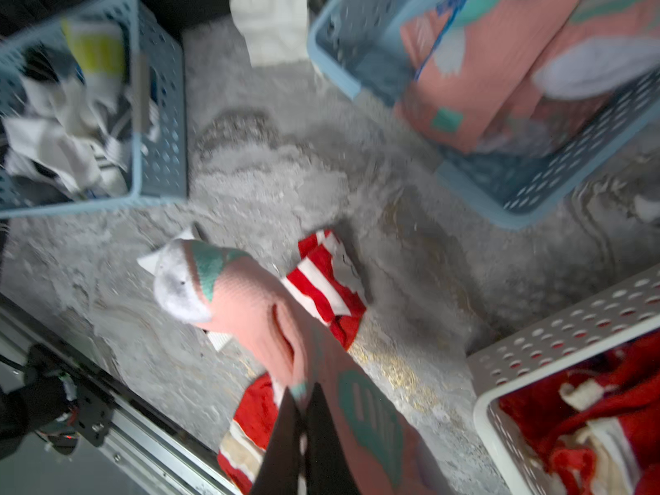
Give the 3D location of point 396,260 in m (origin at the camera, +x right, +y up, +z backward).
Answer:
(0.066, -0.012, -0.289)

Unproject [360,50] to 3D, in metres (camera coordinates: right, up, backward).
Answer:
(0.029, 0.185, -0.279)

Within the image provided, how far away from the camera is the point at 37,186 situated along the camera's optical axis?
0.327 m

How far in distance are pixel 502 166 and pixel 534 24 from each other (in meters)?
0.098

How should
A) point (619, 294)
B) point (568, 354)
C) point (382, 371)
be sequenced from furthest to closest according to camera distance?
point (382, 371) > point (619, 294) > point (568, 354)

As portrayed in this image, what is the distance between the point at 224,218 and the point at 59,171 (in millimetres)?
213

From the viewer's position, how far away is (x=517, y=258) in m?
0.264

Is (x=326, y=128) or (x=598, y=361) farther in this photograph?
(x=326, y=128)

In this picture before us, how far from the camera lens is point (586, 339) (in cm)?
19.5

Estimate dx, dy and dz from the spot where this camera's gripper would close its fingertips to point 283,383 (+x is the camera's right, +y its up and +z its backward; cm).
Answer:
(-0.9, 0.4, -0.3)

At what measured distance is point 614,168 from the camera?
0.812 ft

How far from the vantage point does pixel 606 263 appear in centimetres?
24.9

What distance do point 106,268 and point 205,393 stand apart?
230 millimetres

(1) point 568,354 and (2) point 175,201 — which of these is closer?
(1) point 568,354

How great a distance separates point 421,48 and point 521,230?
0.179 m

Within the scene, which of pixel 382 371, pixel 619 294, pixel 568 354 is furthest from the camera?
pixel 382 371

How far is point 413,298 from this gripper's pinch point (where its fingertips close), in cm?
21.0

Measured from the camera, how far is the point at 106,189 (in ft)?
1.141

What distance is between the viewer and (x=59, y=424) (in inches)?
15.10

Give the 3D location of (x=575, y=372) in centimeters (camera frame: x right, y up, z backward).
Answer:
(19.1, -9.1, -23.7)

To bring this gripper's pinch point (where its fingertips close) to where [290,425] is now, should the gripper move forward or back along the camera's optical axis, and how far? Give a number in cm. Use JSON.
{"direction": "back", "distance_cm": 2.3}

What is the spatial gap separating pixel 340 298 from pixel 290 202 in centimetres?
11.8

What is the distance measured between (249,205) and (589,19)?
310 mm

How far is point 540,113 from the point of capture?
0.754ft

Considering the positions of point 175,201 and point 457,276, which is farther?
point 175,201

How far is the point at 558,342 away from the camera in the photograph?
21.1 cm

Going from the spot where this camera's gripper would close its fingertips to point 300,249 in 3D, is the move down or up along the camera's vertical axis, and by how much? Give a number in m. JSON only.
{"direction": "up", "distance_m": 0.047}
